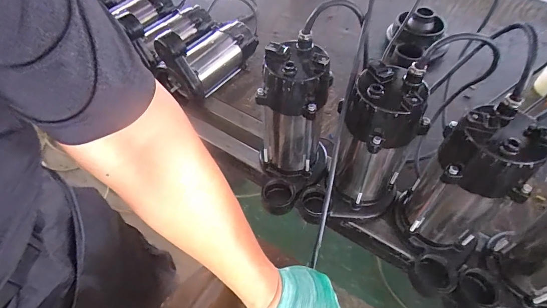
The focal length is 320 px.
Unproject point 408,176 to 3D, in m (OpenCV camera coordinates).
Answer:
(0.258, 0.042, 0.609)

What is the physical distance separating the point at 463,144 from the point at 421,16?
1.656 ft

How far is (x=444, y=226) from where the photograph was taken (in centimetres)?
44.8

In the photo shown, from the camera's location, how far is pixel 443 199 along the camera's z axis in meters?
0.439

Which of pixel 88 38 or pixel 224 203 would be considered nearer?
pixel 88 38

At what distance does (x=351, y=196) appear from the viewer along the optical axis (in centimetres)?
51.2

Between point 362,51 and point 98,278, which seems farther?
point 98,278

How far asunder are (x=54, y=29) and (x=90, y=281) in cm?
42.4

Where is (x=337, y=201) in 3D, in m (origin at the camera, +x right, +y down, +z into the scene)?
(0.105, 0.077, 0.521)

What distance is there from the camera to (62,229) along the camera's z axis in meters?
0.426

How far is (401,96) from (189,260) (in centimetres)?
64.3

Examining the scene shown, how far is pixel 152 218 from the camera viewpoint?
30.5cm

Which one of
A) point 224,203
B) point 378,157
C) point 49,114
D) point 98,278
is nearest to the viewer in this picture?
point 49,114

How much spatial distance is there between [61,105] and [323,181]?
16.43 inches

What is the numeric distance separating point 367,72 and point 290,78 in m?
0.098

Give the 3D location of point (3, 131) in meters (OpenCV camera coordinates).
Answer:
(-0.224, -0.019, 0.266)

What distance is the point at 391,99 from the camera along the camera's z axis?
0.371m

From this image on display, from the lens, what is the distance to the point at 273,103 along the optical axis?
431mm

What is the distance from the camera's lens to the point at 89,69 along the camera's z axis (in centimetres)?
21.5

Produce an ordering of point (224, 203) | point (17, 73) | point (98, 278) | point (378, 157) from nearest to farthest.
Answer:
point (17, 73), point (224, 203), point (378, 157), point (98, 278)

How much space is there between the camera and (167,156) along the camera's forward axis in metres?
0.272

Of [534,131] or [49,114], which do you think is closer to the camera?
[49,114]

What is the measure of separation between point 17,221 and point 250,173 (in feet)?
1.209
